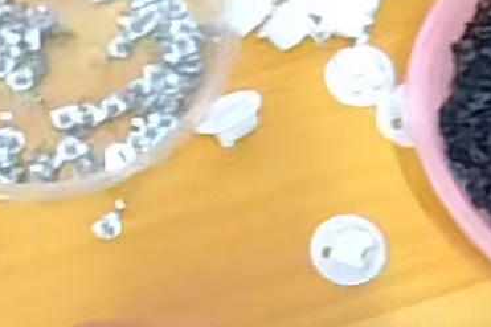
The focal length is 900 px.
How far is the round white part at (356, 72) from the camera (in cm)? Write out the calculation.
Edges: (323, 76), (396, 76)
True span ~ 3.6 cm
Span in pixels = 396 - 323 = 73 px
Depth = focal length * true span / span in pixels = 900 * 3.6 / 73 = 44.4 cm
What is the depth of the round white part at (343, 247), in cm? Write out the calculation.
Edges: (309, 251), (387, 251)
True span ~ 3.6 cm
Span in pixels = 387 - 309 = 78 px
Depth = focal length * true span / span in pixels = 900 * 3.6 / 78 = 41.5 cm
